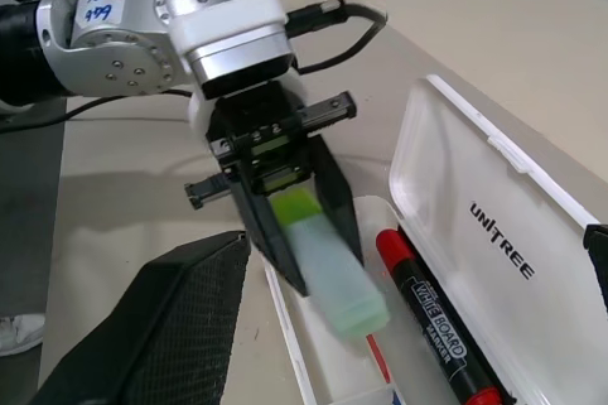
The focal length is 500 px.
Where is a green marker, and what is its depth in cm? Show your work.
Location: (342, 289)
Edge pixels: (304, 279), (348, 249)
Apparent span = √((348 − 304)² + (279 − 249)²) = 53 px
True span ≈ 2.6 cm
Distance from the camera = focal length × true span ÷ apparent span = 500 × 2.6 ÷ 53 = 24.5 cm
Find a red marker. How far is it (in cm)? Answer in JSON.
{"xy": [474, 390], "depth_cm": 22.5}
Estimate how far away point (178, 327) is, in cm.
6.8
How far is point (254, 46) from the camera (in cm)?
21.1
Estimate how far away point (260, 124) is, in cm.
23.9
